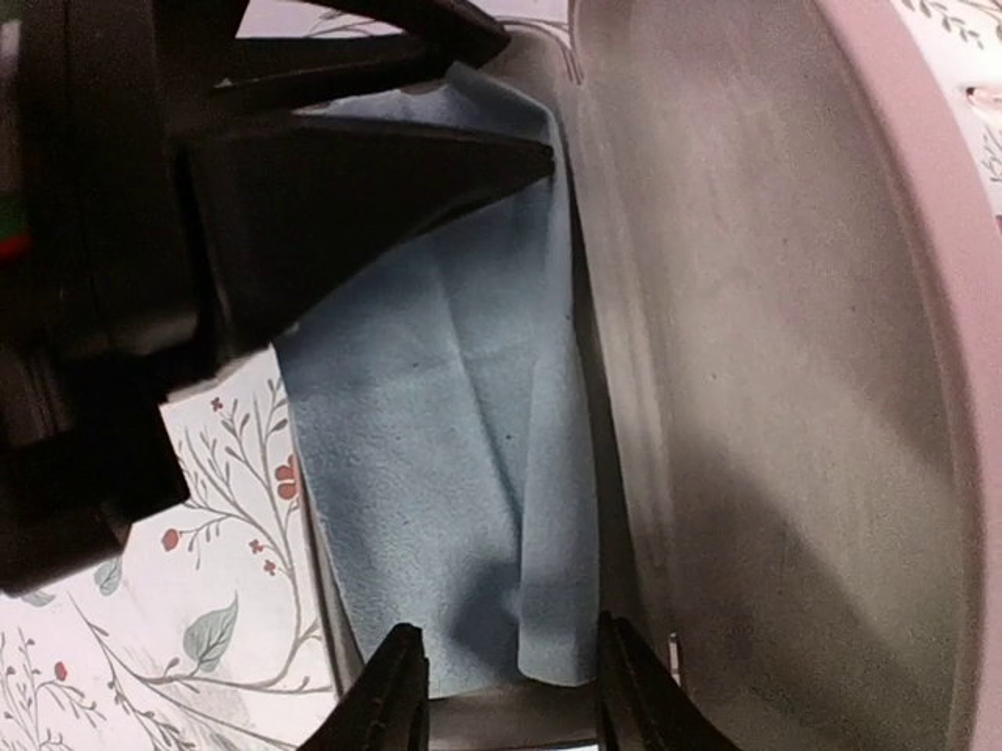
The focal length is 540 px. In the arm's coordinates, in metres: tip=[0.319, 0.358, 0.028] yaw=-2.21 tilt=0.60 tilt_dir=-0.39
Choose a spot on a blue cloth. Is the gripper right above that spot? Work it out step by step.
Blue cloth: at (432, 374)
Where the gripper would land: (516, 632)
Error right in the picture ≈ -0.016 m
Error up in the picture ≈ 0.055 m
Picture right, in the arm's axes = (cos(yaw), sin(yaw)) = (cos(-2.21), sin(-2.21)) = (-0.597, -0.803)
Picture up, in the arm's axes = (-sin(yaw), cos(yaw)) = (0.803, -0.597)
Move = error right × picture right + error up × picture up = -0.016 × (-0.597, -0.803) + 0.055 × (0.803, -0.597) = (0.054, -0.020) m
New position = tip + move = (0.319, 0.358) + (0.054, -0.020) = (0.373, 0.338) m
Distance to move = √(0.054² + (-0.020)²) = 0.058 m
Lined up (within 0.02 m)? 0.058 ≥ 0.02, so no
